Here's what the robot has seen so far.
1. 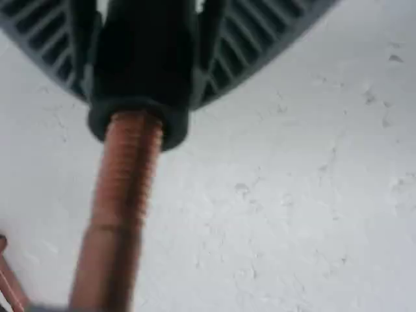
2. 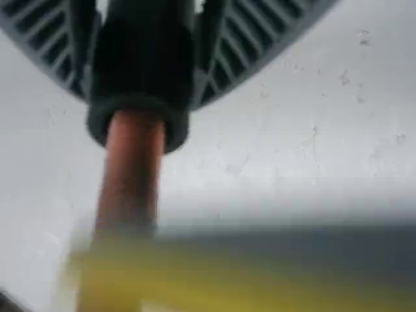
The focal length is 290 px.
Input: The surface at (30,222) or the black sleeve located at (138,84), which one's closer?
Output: the black sleeve located at (138,84)
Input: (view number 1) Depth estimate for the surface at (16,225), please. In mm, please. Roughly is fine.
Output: 229 mm
